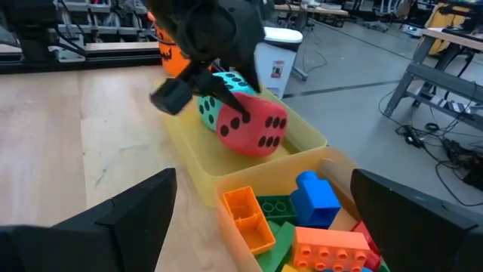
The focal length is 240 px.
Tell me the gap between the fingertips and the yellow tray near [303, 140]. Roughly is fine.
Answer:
11 inches
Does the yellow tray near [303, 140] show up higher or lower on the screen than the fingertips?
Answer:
higher
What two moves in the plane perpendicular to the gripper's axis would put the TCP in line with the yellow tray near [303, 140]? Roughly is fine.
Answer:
right by 3 inches / down by 3 inches
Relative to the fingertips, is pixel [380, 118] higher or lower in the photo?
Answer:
higher
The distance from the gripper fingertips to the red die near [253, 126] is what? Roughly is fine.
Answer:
9 inches
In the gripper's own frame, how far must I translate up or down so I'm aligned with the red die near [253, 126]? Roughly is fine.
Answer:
down by 2 inches
